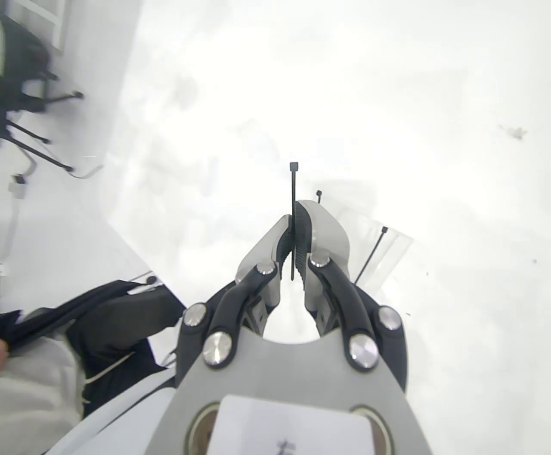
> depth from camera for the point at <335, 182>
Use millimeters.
Its depth is about 216 millimeters.
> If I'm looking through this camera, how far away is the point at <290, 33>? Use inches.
That's 9 inches.
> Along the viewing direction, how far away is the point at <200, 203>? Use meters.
Looks like 0.29 meters.
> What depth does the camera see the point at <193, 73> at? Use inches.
Approximately 11 inches.
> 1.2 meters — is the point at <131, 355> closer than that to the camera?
yes
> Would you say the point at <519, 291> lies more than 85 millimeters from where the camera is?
yes
